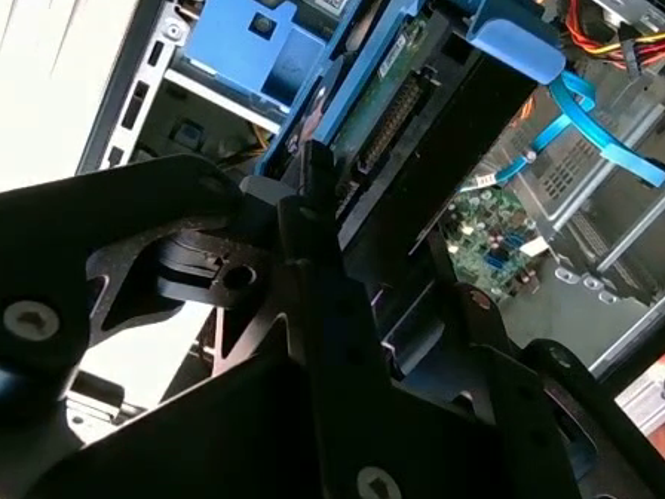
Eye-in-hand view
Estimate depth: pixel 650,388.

62.1 cm

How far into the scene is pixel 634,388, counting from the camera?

62.1 cm

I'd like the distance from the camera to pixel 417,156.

13.0 cm

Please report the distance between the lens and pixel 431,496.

7.2 cm

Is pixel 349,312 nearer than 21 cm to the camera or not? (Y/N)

Y

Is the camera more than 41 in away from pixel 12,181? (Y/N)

N

